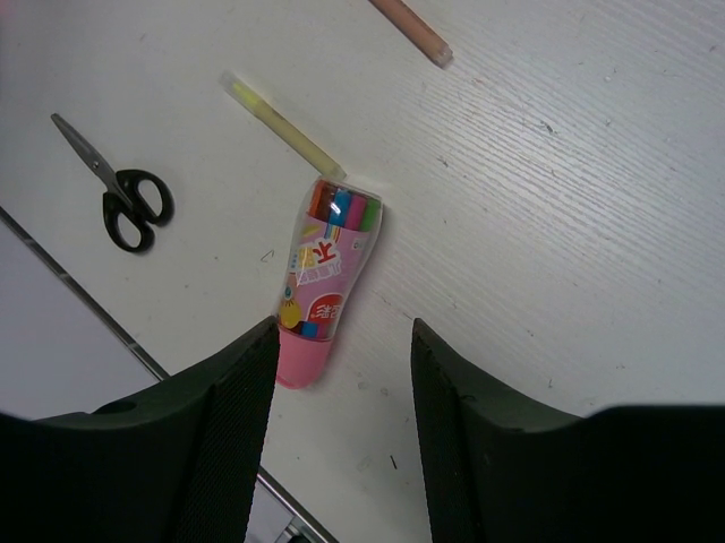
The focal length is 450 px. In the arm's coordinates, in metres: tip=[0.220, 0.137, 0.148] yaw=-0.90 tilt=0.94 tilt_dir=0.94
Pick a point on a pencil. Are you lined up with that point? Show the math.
Pencil: at (416, 27)
Where the gripper would land if lowered vertically: (425, 306)
Offset right in the image ≈ -0.004 m
Offset up in the image ≈ 0.170 m
Image right, in the arm's axes = (cos(yaw), sin(yaw)) = (cos(-0.90), sin(-0.90)) = (0.622, -0.783)
Image up, in the arm's axes = (-sin(yaw), cos(yaw)) = (0.783, 0.622)
Move = offset right × image right + offset up × image up = -0.004 × (0.622, -0.783) + 0.170 × (0.783, 0.622) = (0.131, 0.109) m
Target = tip + move = (0.220, 0.137) + (0.131, 0.109) = (0.351, 0.246) m
Distance to move = √(0.131² + 0.109²) = 0.170 m
Lined up (within 0.02 m)? 0.170 ≥ 0.02, so no
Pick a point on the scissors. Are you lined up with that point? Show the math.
Scissors: at (125, 200)
Where the gripper would land if lowered vertically: (425, 306)
Offset right in the image ≈ -0.239 m
Offset up in the image ≈ 0.076 m
Image right, in the arm's axes = (cos(yaw), sin(yaw)) = (cos(-0.90), sin(-0.90)) = (0.622, -0.783)
Image up, in the arm's axes = (-sin(yaw), cos(yaw)) = (0.783, 0.622)
Move = offset right × image right + offset up × image up = -0.239 × (0.622, -0.783) + 0.076 × (0.783, 0.622) = (-0.089, 0.234) m
Target = tip + move = (0.220, 0.137) + (-0.089, 0.234) = (0.131, 0.371) m
Distance to move = √((-0.089)² + 0.234²) = 0.250 m
Lined up (within 0.02 m)? 0.250 ≥ 0.02, so no
